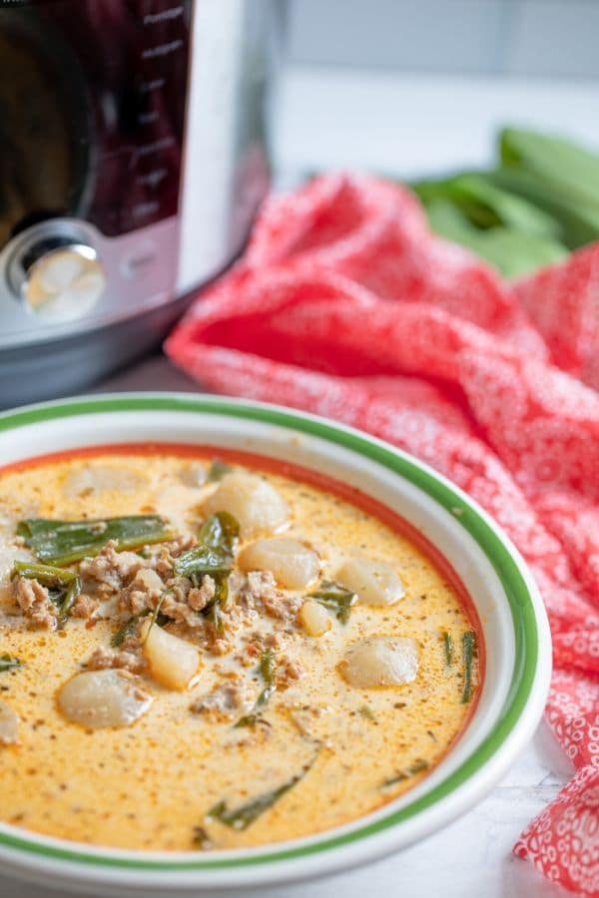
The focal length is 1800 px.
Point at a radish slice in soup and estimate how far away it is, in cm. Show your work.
Location: (104, 698)
Edges: (58, 698), (152, 698)
Size in pixels = 152 − 58 = 94 px
Real size ≈ 2.8 cm
Depth = focal length × real size ÷ size in pixels = 1800 × 2.8 ÷ 94 = 53.6 cm
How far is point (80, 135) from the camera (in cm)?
63.9
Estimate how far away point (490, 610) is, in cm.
57.4
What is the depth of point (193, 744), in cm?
52.9
